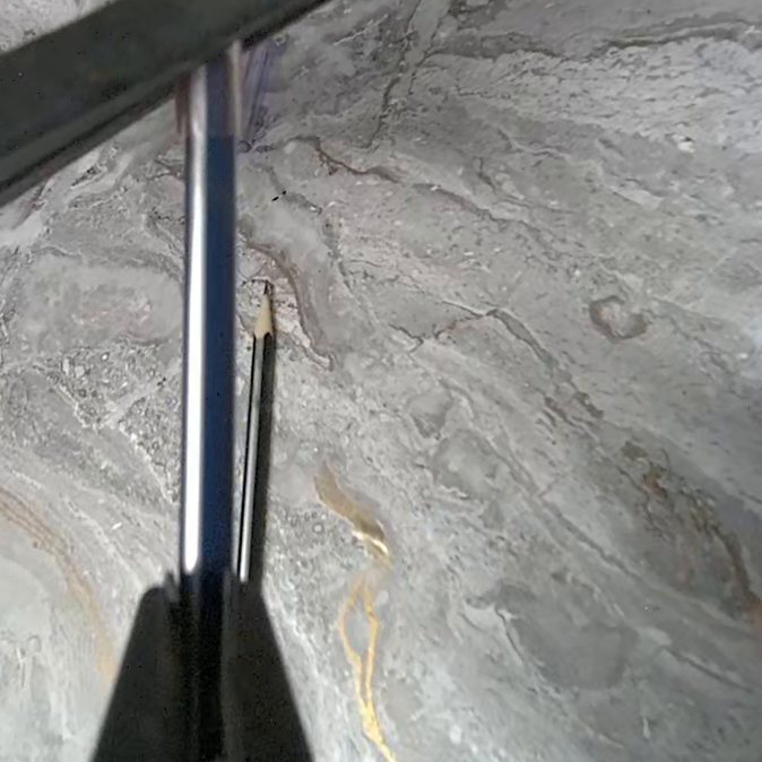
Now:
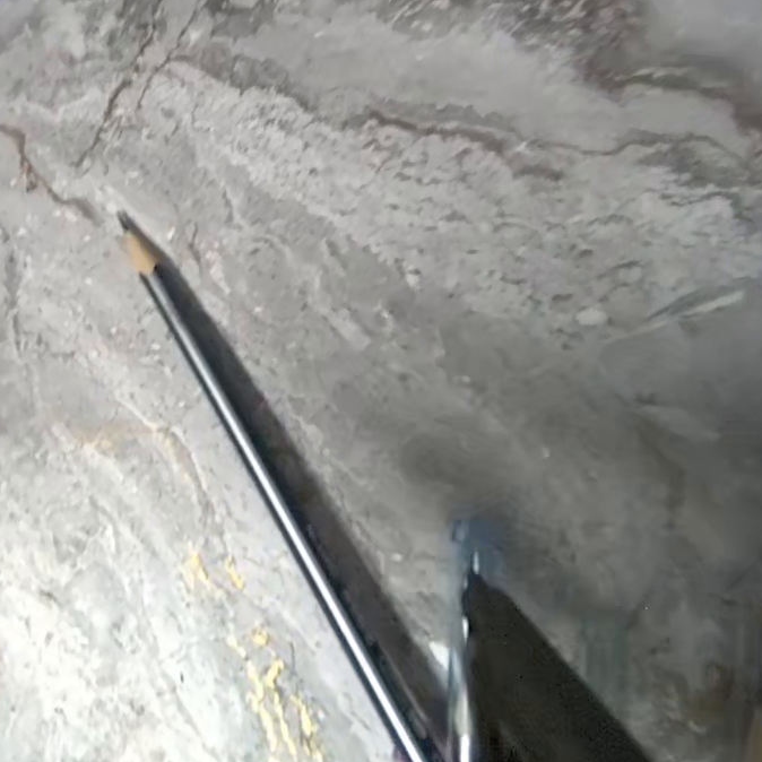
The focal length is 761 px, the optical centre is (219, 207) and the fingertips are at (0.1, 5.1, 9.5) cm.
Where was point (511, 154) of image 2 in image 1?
[743, 36]
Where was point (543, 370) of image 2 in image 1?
out of view
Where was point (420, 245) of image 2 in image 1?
[684, 120]
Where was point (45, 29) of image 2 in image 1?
[319, 65]
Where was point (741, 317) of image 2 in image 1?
out of view
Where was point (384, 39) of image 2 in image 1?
out of view
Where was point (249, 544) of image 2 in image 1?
[597, 380]
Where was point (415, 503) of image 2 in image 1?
[745, 309]
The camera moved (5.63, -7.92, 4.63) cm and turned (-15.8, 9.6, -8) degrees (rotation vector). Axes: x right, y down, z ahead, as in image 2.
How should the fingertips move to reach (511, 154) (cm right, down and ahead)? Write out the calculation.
In image 1: (743, 36)
Lens distortion: small
With the camera's turn undone = (743, 36) rotated by (15.8, -9.6, 8) degrees = (641, -105)
Disparity in y = -105 - 154 = -259 px
Pixels from centre = -105 - 207 = -312 px
Depth = (focal length · move down - pixels from centre · move ahead) / disparity = (761 · (-7.92) - (-312) · 4.63) / (-259) = (-6027.12 - (-1444.56)) / (-259) = -4582.56 / (-259) = 17.7 cm
Right of the camera = (x - centre x) · depth / focal length = (511 - 219) · 17.7 / 761 = 6.8 cm
Down from the camera = (y - centre y) · depth / focal length = (154 - 207) · 17.7 / 761 = -1.2 cm
Offset = (right, down, depth) - fingertips = (6.8, -1.2, 17.7) - (0.1, 5.1, 9.5) = (6.7, -6.3, 8.2) cm
Between the fingers? no
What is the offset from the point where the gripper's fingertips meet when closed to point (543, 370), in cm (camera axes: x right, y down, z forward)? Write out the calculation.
In image 1: out of view, so can't triangulate
Depth by eye ≈ 17.2 cm
Right of the camera ≈ 7.4 cm
Down from the camera ≈ 3.4 cm
Offset = (right, down, depth) - fingertips = (7.4, 3.4, 17.2) - (0.1, 5.1, 9.5) = (7.3, -1.7, 7.7) cm
Between the fingers? no
